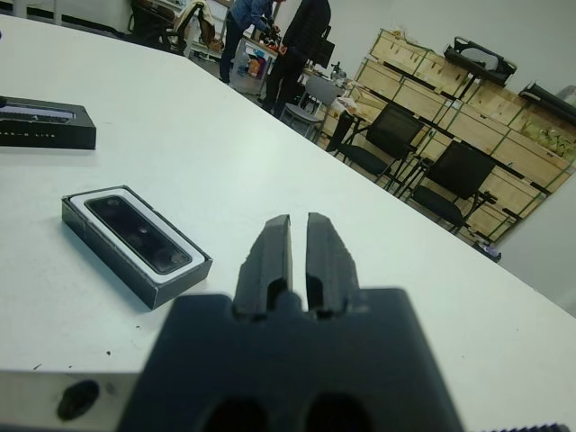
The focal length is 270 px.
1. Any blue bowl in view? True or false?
False
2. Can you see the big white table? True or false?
True
